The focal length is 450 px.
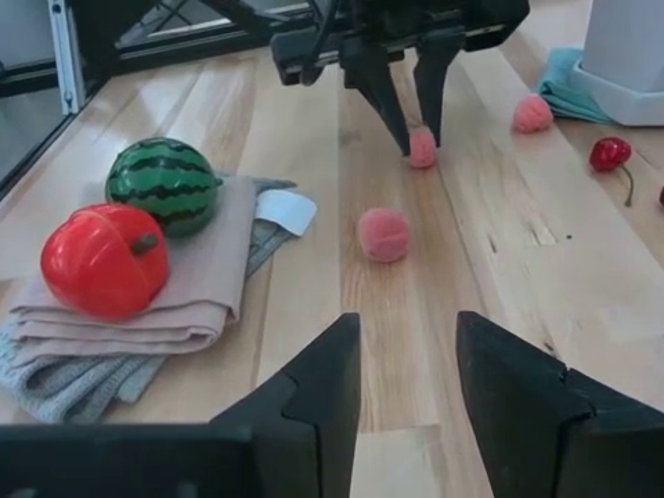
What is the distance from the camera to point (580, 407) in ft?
0.19

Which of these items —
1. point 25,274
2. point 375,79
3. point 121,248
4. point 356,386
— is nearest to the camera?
point 356,386

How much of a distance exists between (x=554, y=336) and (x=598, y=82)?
22.5 centimetres

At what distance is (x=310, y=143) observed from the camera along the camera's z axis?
0.40 metres

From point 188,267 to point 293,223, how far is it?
0.08 m

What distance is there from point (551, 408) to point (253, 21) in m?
0.65

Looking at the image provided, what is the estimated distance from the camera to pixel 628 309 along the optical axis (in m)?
0.21

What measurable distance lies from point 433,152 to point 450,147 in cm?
3.0

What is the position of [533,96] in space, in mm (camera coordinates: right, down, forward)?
(156, -119, 336)

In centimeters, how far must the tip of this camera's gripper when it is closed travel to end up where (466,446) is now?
10.7

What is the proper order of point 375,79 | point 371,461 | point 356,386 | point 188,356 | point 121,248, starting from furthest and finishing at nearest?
point 375,79 > point 188,356 > point 121,248 > point 371,461 > point 356,386

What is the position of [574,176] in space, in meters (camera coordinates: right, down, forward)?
(0.166, -0.050, 0.294)

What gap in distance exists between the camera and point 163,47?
0.64m

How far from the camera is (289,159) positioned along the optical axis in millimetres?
387

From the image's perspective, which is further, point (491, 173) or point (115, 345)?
point (491, 173)

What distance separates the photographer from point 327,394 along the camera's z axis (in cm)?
6.6

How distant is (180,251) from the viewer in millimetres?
274

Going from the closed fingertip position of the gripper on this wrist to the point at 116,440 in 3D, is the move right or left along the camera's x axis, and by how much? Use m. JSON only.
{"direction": "left", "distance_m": 0.036}

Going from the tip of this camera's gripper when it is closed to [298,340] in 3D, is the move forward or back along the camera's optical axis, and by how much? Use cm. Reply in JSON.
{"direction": "forward", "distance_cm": 13.7}

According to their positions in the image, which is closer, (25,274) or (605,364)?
(605,364)

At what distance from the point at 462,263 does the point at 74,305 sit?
206 millimetres

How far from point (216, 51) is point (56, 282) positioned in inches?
19.61

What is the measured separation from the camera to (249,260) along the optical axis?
0.29 metres

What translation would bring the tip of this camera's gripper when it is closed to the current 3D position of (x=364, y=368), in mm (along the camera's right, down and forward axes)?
(-3, 40, 115)

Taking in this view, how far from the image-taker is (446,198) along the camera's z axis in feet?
1.00

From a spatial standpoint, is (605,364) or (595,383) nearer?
(595,383)

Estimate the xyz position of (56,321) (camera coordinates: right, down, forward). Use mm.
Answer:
(-145, 38, 247)
